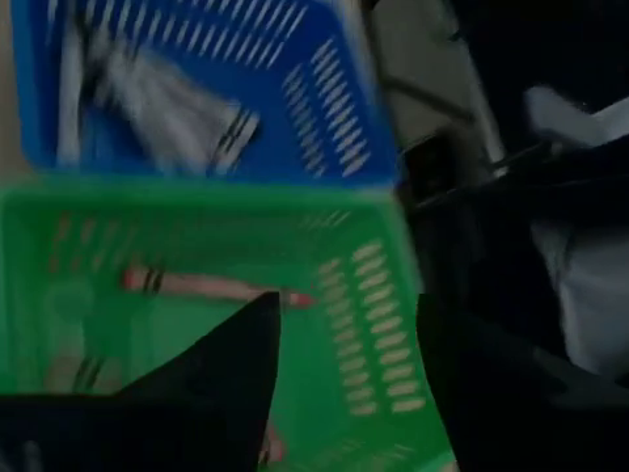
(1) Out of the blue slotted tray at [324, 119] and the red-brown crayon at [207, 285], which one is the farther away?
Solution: The blue slotted tray
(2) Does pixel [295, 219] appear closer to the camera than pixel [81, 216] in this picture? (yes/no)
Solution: No
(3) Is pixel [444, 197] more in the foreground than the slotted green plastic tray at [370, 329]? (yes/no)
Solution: No
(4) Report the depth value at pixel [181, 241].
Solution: 0.161 m
